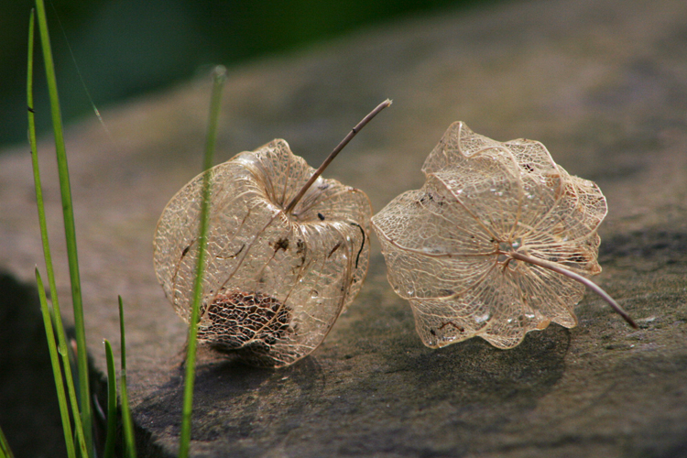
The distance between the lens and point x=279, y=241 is 0.144m.
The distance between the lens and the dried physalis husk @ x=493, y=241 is 0.139m.
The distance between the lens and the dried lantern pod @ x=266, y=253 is 0.144m.
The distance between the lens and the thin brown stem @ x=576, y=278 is 0.132m.
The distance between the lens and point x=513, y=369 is 0.137m.
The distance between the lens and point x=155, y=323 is 0.185m.
